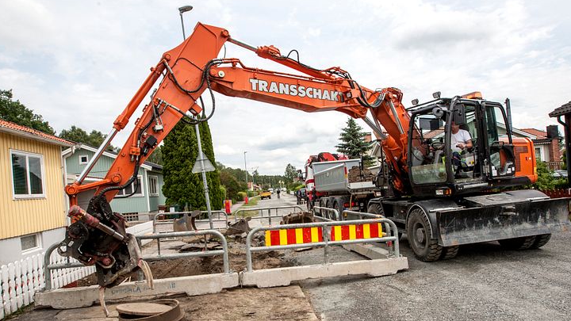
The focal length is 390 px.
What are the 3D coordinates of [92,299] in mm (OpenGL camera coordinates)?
(-2893, -2091, -5897)

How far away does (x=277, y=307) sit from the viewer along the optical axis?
16.9 ft

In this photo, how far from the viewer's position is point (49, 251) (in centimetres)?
611

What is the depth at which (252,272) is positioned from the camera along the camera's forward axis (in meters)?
6.16

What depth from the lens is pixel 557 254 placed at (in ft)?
24.0

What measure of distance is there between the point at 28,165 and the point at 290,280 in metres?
8.06

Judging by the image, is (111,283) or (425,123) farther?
(425,123)

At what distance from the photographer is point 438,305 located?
196 inches

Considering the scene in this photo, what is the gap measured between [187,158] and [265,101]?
18205 millimetres

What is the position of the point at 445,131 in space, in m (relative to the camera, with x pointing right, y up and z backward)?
(2.99, 0.53, -7.32)

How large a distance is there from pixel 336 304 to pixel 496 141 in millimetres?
4658

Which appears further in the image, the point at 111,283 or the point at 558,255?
the point at 558,255

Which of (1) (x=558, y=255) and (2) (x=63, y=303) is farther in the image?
(1) (x=558, y=255)

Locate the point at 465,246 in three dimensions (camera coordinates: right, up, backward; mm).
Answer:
(3956, -1877, -8578)

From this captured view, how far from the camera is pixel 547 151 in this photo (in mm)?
32367

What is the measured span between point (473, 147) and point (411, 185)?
144 cm

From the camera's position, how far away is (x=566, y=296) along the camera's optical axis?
4.95 meters

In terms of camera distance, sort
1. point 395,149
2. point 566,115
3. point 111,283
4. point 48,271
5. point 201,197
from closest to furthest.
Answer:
point 111,283 < point 48,271 < point 395,149 < point 566,115 < point 201,197

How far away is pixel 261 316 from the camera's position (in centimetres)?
488

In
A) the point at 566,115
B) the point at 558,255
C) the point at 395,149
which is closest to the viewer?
the point at 558,255

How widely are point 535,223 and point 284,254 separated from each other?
17.8 feet

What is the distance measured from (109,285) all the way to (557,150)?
1458 inches

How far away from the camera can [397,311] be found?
4.86 meters
